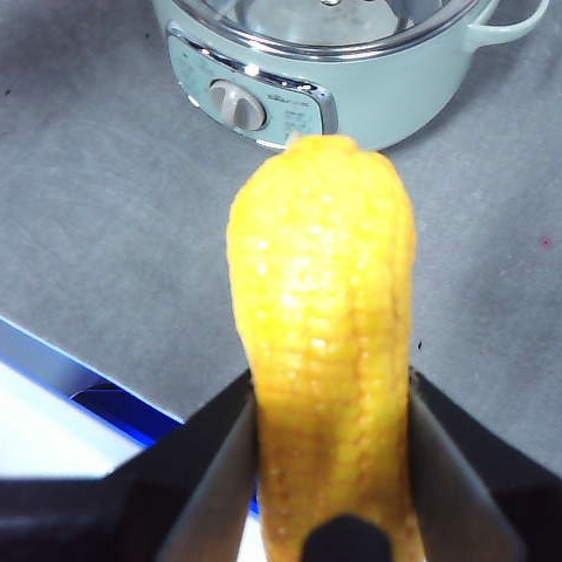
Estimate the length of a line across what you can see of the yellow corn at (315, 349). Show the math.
Actual size ≈ 3.3 cm
Opposite edges: (246, 351), (409, 347)
Size in pixels = √((409 - 246)² + (351 - 347)²) = 163 px
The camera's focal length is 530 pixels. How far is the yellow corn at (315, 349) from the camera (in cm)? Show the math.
Depth = focal length × actual size / size in pixels = 530 × 3.3 / 163 = 10.7 cm
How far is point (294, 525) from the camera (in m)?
0.106
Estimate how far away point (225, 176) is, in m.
0.424
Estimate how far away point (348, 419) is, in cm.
10.2
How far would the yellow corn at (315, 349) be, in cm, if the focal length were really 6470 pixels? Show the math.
Depth = focal length × actual size / size in pixels = 6470 × 3.3 / 163 = 131.0 cm
